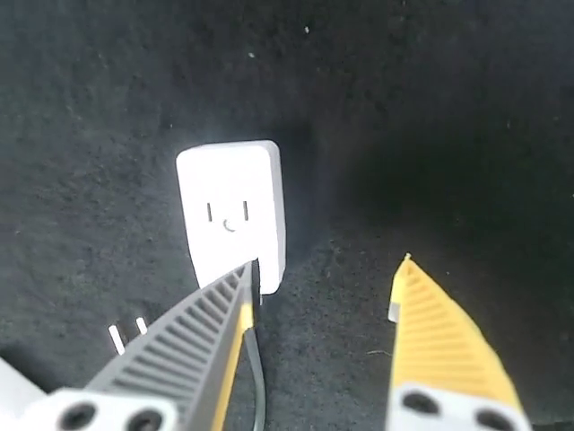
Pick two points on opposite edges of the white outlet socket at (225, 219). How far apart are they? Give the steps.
True size ~ 3.3 cm
Opposite edges: (186, 223), (283, 215)
Size in the image = sqrt((283 - 186)**2 + (223 - 215)**2) = 97 px
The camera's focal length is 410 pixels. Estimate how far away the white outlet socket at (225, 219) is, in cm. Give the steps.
Depth = focal length * true size / size in the image = 410 * 3.3 / 97 = 13.9 cm
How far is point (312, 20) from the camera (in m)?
0.13
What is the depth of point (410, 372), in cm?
8.4
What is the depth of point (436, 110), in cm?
13.3
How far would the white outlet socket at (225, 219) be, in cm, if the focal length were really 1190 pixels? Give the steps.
Depth = focal length * true size / size in the image = 1190 * 3.3 / 97 = 40.5 cm
